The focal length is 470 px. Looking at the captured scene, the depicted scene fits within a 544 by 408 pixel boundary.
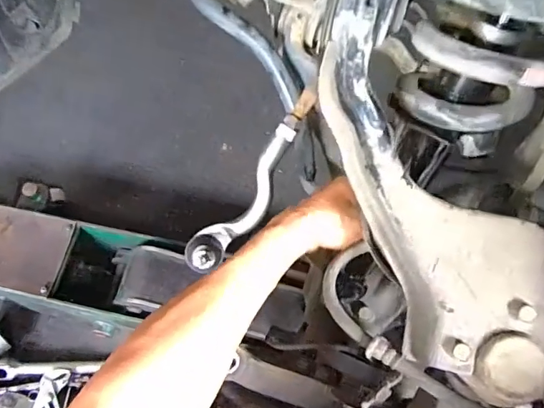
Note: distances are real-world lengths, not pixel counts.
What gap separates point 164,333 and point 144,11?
933 millimetres

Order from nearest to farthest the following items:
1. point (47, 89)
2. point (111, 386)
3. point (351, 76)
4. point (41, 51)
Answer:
point (111, 386) < point (351, 76) < point (41, 51) < point (47, 89)

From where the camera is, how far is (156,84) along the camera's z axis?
1.132m

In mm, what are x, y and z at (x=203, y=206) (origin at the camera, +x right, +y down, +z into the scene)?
(-170, 8, 1127)

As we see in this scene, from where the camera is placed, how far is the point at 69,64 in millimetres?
1081

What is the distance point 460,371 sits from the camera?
0.335m

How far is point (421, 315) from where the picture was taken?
0.353 m

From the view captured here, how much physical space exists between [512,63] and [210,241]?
0.346 meters

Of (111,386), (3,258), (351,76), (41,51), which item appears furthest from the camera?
(3,258)

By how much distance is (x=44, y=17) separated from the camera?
492 mm

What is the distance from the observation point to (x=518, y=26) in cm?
37.1

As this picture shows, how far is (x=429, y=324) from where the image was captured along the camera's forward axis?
0.346 meters

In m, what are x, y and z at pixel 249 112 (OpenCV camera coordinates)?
(-0.060, -0.211, 1.121)

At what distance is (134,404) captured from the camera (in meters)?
0.320

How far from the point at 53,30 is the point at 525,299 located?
1.704 feet

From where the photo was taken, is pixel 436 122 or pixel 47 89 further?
pixel 47 89

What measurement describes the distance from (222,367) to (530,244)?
24.1cm

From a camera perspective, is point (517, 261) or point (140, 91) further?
point (140, 91)

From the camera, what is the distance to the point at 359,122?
14.13 inches

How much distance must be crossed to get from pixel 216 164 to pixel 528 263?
845mm

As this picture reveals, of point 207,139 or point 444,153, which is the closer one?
point 444,153

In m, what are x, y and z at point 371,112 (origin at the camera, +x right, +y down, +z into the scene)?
(0.067, -0.064, 0.355)

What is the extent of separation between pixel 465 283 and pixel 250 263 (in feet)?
0.533
